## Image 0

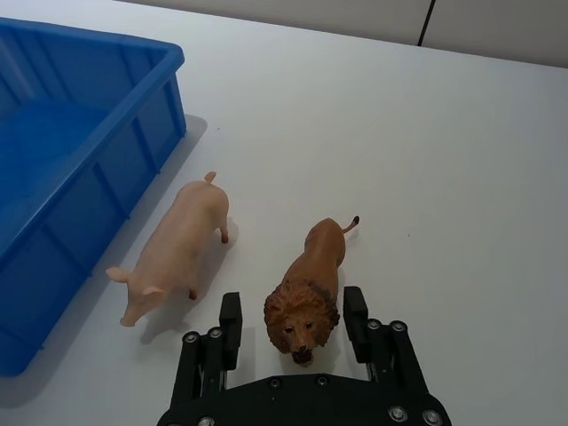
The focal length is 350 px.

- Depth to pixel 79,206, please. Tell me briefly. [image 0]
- 19.5 centimeters, roughly.
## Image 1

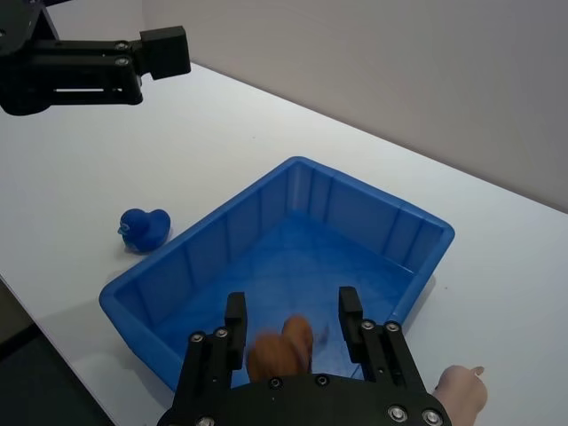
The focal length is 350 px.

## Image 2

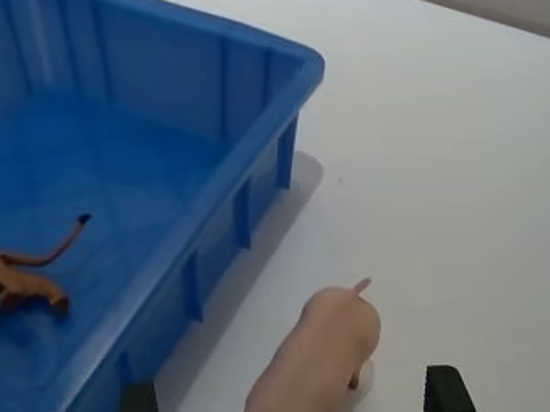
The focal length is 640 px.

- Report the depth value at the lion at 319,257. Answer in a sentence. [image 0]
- It's roughly 18.0 centimeters from the lens.
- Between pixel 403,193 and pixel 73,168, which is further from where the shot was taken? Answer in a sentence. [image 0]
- I'd go with pixel 403,193.
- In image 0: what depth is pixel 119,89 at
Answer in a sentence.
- Pixel 119,89 sits about 30.0 centimeters away.
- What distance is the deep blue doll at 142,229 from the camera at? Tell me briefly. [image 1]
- Approximately 34.4 centimeters.
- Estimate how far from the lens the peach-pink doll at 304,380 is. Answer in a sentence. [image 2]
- The depth is 21.4 centimeters.
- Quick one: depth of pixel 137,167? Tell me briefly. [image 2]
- About 33.8 centimeters.
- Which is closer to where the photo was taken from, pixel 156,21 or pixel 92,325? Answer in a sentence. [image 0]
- I'd say pixel 92,325.
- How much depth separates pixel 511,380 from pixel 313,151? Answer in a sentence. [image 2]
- Depth difference is 9.4 centimeters.
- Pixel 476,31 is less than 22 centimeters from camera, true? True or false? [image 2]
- false
